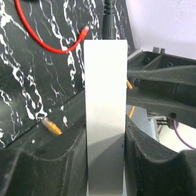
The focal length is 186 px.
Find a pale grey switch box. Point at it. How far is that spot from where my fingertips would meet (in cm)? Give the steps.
Where the fingertips would meet: pixel (105, 117), depth ≈ 14.9 cm
Pale grey switch box: pixel (105, 110), depth ≈ 10.1 cm
Ahead = object depth - fingertip depth = 10.1 - 14.9 = -4.8 cm
Right of the fingertips ≈ 0.1 cm
Down from the fingertips ≈ -0.9 cm
Total distance = √(ahead² + right² + down²) = √((-4.8)² + 0.1² + (-0.9)²) = 4.9 cm
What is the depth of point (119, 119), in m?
0.10
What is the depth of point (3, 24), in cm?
30.5
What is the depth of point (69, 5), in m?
0.43
